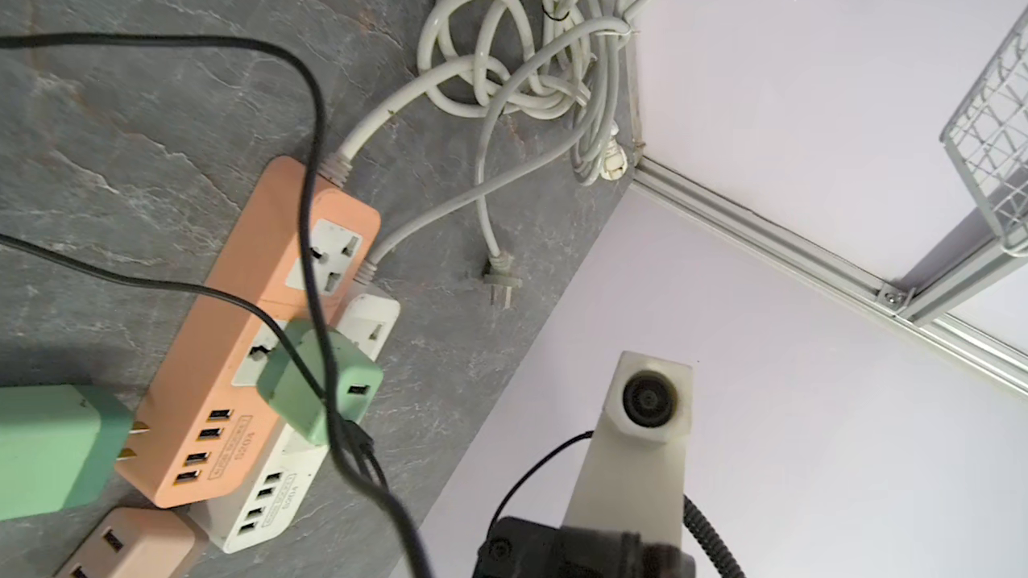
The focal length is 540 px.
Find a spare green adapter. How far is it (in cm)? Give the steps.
Position in the image: (22, 452)
Opposite edges: (13, 386), (30, 516)
Apparent span = √((30 - 13)² + (516 - 386)²) = 131 px
Physical span ≈ 4.6 cm
Distance = focal length × physical span / apparent span = 540 × 4.6 / 131 = 19.0 cm
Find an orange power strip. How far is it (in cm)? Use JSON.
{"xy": [206, 381], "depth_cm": 24.3}
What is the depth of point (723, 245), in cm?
75.2
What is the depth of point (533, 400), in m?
0.725
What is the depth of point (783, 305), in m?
0.729
